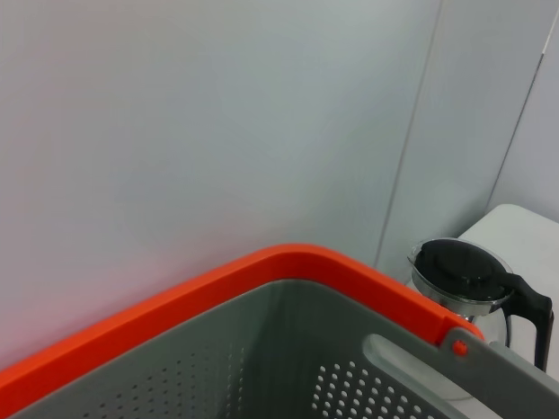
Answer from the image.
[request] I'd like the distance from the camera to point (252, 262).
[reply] 33.9 cm
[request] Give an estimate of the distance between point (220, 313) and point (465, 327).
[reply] 14.4 cm
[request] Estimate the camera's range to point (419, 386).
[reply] 35.2 cm
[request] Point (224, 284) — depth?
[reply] 33.0 cm
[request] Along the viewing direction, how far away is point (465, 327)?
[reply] 31.2 cm
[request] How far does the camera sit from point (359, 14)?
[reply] 33.6 cm
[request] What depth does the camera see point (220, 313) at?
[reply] 33.9 cm
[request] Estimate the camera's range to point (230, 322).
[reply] 34.9 cm
